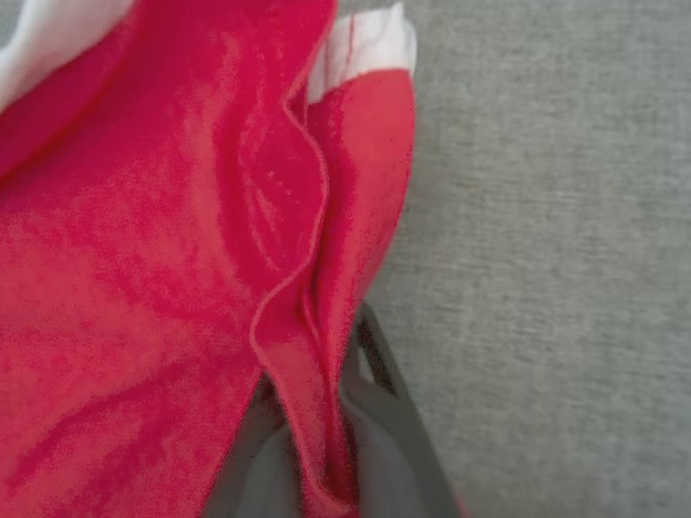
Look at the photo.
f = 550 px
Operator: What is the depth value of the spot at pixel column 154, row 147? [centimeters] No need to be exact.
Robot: 13 centimeters
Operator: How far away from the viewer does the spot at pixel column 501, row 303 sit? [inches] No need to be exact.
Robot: 4 inches
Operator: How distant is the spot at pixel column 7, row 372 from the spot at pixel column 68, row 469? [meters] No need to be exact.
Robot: 0.03 meters
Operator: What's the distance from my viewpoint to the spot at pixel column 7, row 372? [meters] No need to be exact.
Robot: 0.12 meters
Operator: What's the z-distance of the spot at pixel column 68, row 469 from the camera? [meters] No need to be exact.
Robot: 0.11 meters
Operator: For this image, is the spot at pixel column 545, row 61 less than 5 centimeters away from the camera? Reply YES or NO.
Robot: NO
